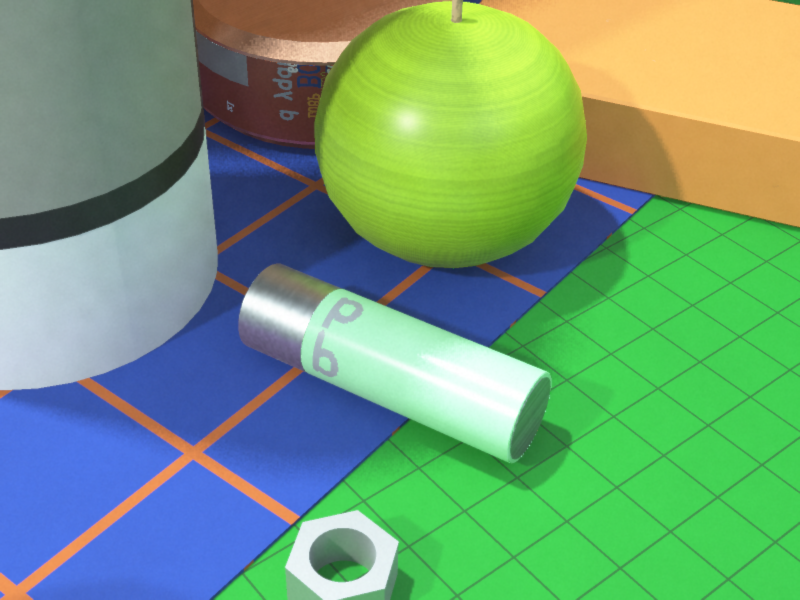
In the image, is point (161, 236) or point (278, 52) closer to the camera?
point (161, 236)

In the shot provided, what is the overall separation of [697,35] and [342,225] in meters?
0.124

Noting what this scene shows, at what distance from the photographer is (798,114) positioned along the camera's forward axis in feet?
1.029

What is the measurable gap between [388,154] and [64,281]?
77 mm

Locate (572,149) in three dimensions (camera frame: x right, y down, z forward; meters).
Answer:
(0.041, -0.036, 0.277)

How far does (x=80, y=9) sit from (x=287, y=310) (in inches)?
3.11

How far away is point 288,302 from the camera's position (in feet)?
0.855

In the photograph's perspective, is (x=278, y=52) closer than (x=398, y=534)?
No

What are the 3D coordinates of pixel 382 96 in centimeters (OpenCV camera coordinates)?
(-0.4, -4.6, 26.5)

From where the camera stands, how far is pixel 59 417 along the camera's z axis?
0.259 metres

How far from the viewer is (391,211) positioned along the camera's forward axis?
27.2 centimetres

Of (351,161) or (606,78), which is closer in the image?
(351,161)

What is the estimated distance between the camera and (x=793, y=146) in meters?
0.306

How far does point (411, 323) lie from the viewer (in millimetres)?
255

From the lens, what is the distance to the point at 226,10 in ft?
1.107

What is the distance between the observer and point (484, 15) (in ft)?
0.912

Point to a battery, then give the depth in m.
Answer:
(396, 361), 0.249 m

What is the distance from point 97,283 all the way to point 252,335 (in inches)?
1.43
